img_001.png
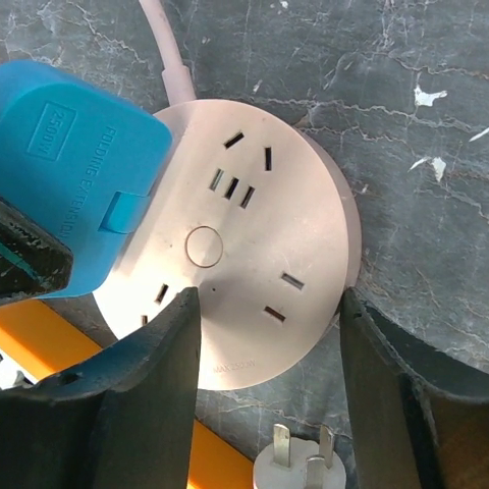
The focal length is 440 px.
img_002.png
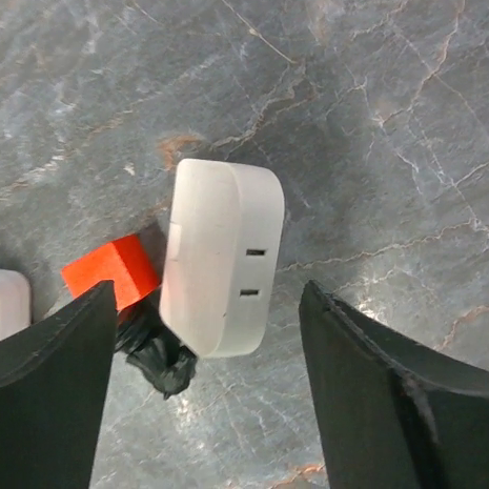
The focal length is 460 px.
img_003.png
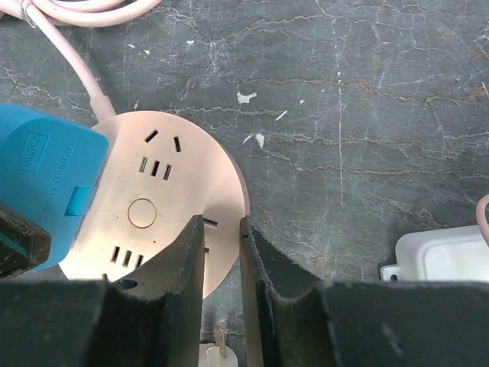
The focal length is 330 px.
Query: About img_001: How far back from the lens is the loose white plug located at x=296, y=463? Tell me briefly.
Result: That's 6.5 in.
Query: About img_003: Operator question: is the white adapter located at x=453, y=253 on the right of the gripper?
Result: yes
